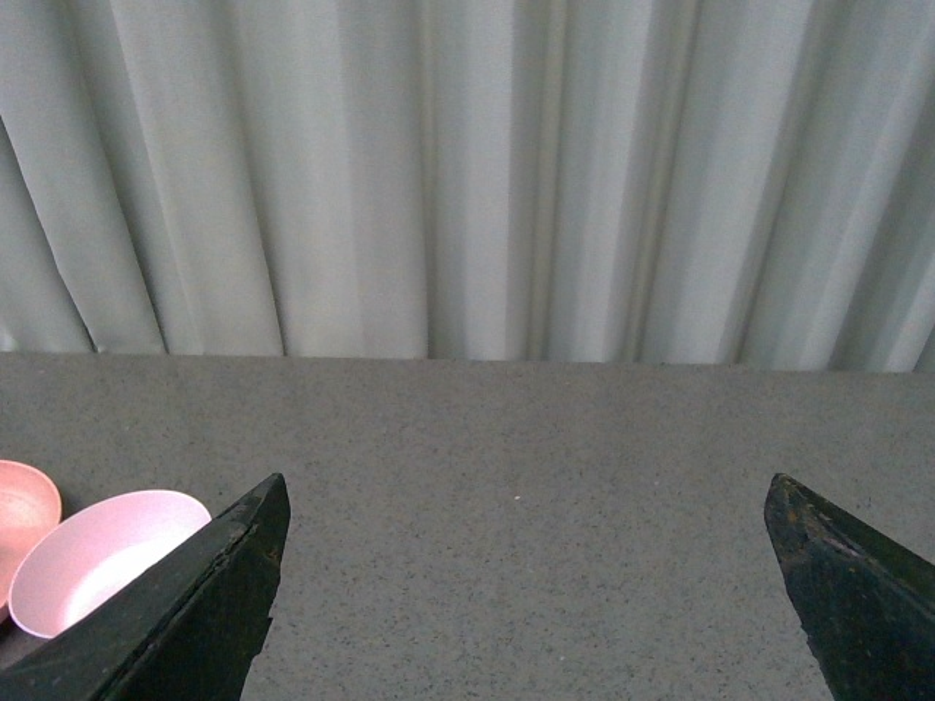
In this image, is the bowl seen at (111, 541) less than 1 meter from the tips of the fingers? Yes
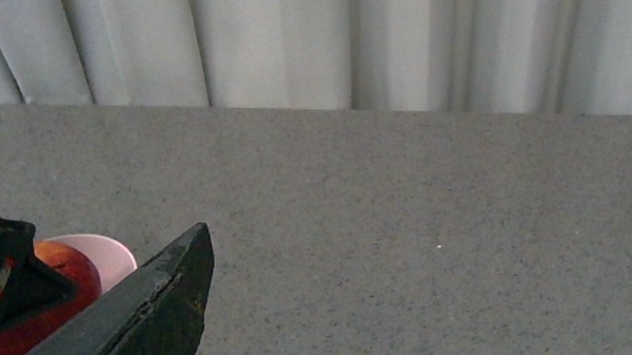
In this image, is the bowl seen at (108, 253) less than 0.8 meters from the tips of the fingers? Yes
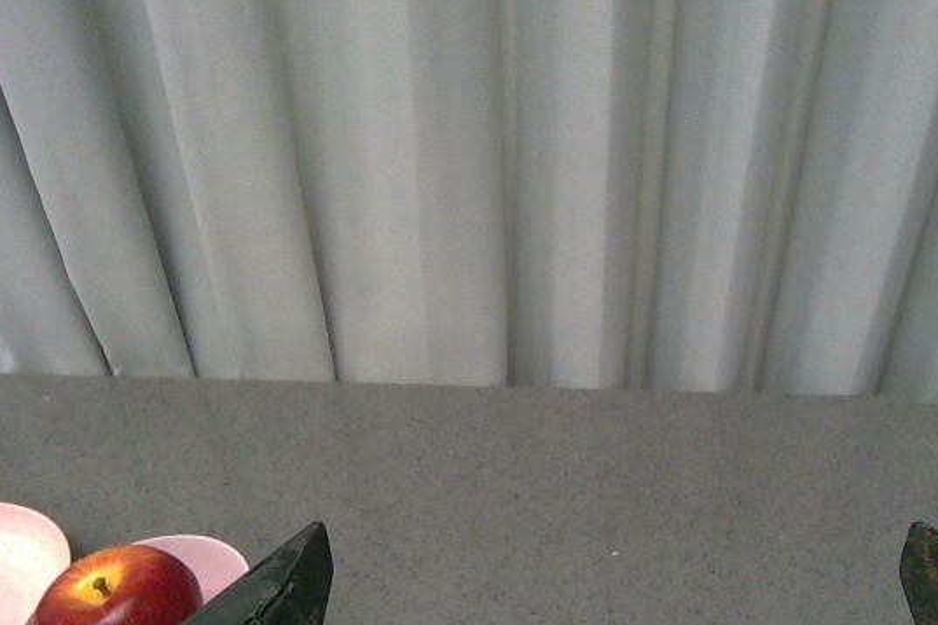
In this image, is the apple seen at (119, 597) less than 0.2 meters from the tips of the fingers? No
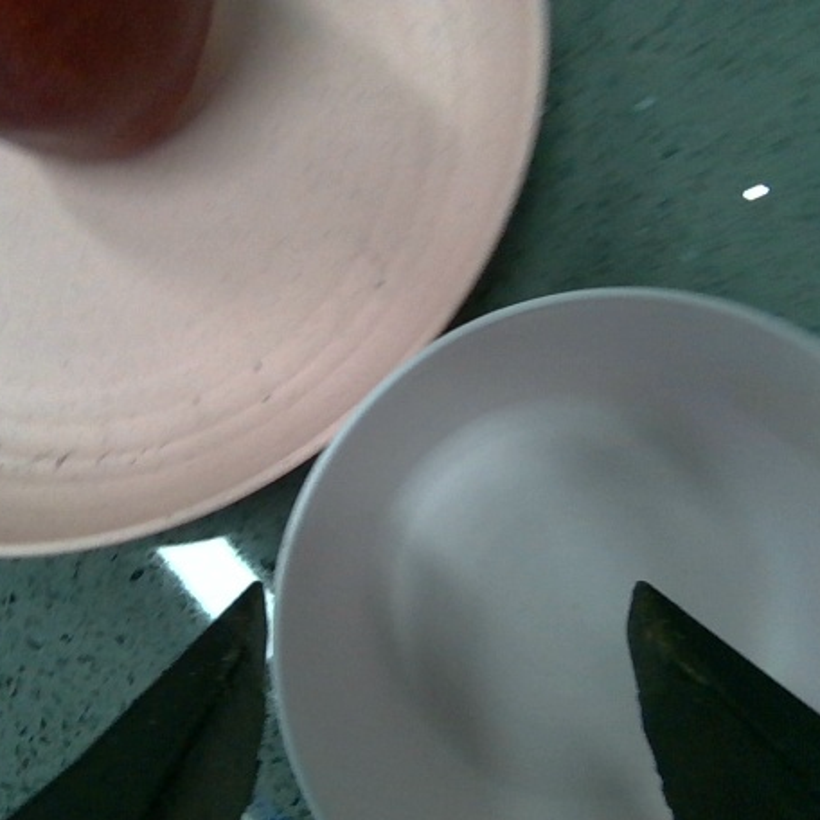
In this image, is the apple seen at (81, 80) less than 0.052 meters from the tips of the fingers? No
